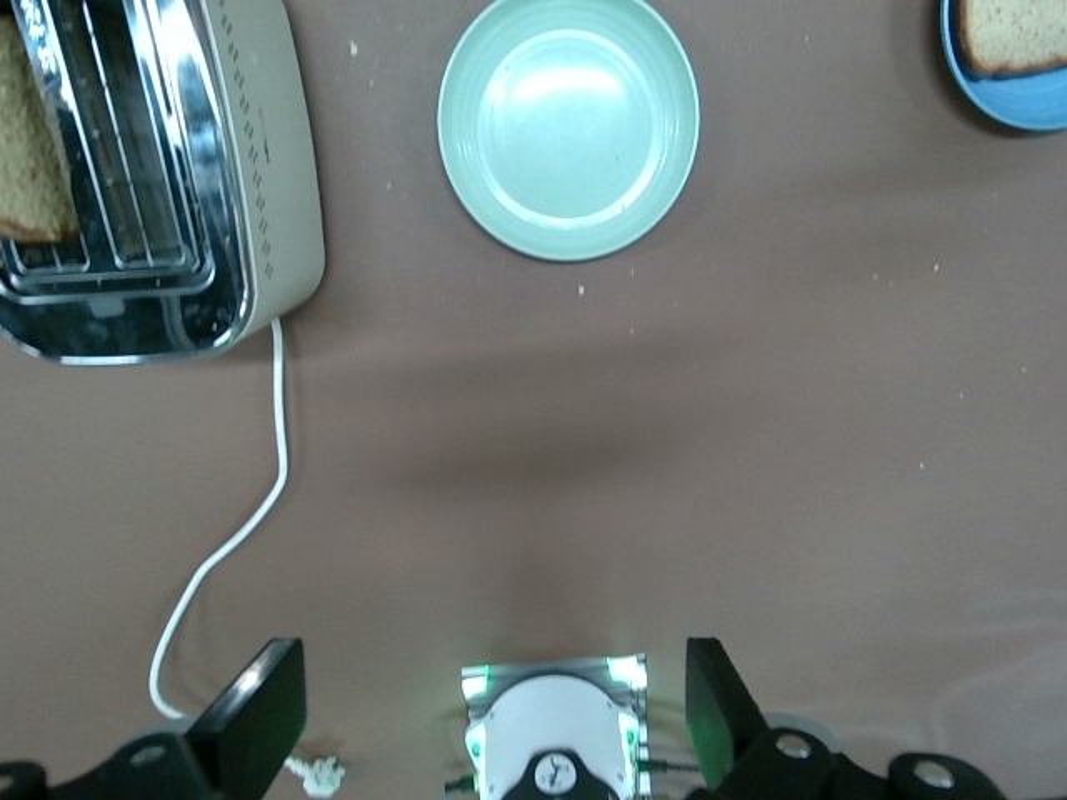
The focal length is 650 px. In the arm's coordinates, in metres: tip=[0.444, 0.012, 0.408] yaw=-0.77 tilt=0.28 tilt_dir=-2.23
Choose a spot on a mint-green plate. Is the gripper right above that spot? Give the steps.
Mint-green plate: at (569, 112)
Where the gripper would land: (509, 307)
Gap right in the image ≈ 0.051 m
Gap up in the image ≈ 0.153 m
Image right, in the arm's axes = (cos(yaw), sin(yaw)) = (cos(-0.77), sin(-0.77)) = (0.718, -0.696)
Image up, in the arm's axes = (-sin(yaw), cos(yaw)) = (0.696, 0.718)
Move = gap right × image right + gap up × image up = 0.051 × (0.718, -0.696) + 0.153 × (0.696, 0.718) = (0.143, 0.074) m
Target = tip + move = (0.444, 0.012) + (0.143, 0.074) = (0.587, 0.086) m
Distance to move = √(0.143² + 0.074²) = 0.161 m
Lined up (within 0.02 m)? 0.161 ≥ 0.02, so no
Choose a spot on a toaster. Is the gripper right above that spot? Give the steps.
Toaster: at (175, 104)
Where the gripper would land: (509, 307)
Gap right in the image ≈ -0.165 m
Gap up in the image ≈ 0.150 m
Image right, in the arm's axes = (cos(yaw), sin(yaw)) = (cos(-0.77), sin(-0.77)) = (0.718, -0.696)
Image up, in the arm's axes = (-sin(yaw), cos(yaw)) = (0.696, 0.718)
Move = gap right × image right + gap up × image up = -0.165 × (0.718, -0.696) + 0.150 × (0.696, 0.718) = (-0.014, 0.223) m
Target = tip + move = (0.444, 0.012) + (-0.014, 0.223) = (0.430, 0.235) m
Distance to move = √((-0.014)² + 0.223²) = 0.223 m
Lined up (within 0.02 m)? 0.223 ≥ 0.02, so no
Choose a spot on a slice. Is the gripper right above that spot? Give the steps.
Slice: at (39, 215)
Where the gripper would land: (509, 307)
Gap right in the image ≈ -0.244 m
Gap up in the image ≈ 0.096 m
Image right, in the arm's axes = (cos(yaw), sin(yaw)) = (cos(-0.77), sin(-0.77)) = (0.718, -0.696)
Image up, in the arm's axes = (-sin(yaw), cos(yaw)) = (0.696, 0.718)
Move = gap right × image right + gap up × image up = -0.244 × (0.718, -0.696) + 0.096 × (0.696, 0.718) = (-0.108, 0.239) m
Target = tip + move = (0.444, 0.012) + (-0.108, 0.239) = (0.336, 0.251) m
Distance to move = √((-0.108)² + 0.239²) = 0.262 m
Lined up (within 0.02 m)? 0.262 ≥ 0.02, so no
